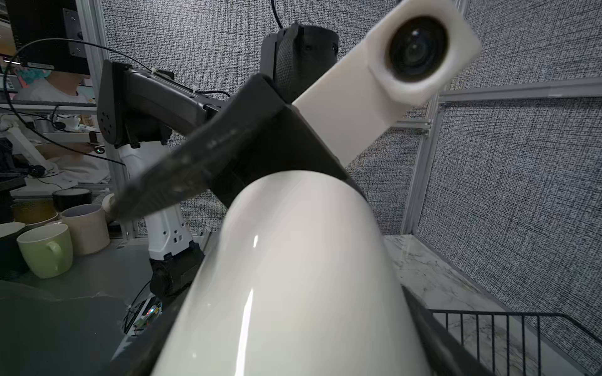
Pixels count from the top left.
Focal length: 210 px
I'd like the distance from the camera to the point at column 415, row 336. Tell me briefly.
It's 6.5 centimetres away.
So how far is the point at column 238, row 59 from the point at column 122, row 86? Tell me briefly.
39.4 centimetres or so.
Checking: how far is the point at column 49, row 261 from the point at column 415, row 336? Tell me briefly.
I get 76.7 centimetres.
Between the point at column 471, row 358 and the point at column 49, row 261, which is at greater depth? Tell me briefly.
The point at column 49, row 261, by depth.
distance from camera to the point at column 238, row 59? Tell me briefly.
That's 62.6 centimetres.
How much distance separates the camera from the point at column 376, row 65? Tell me briefly.
Roughly 9.2 centimetres from the viewpoint.
Depth of the point at column 122, row 86 from the viewer? Tell me briefly.
Approximately 30.3 centimetres.
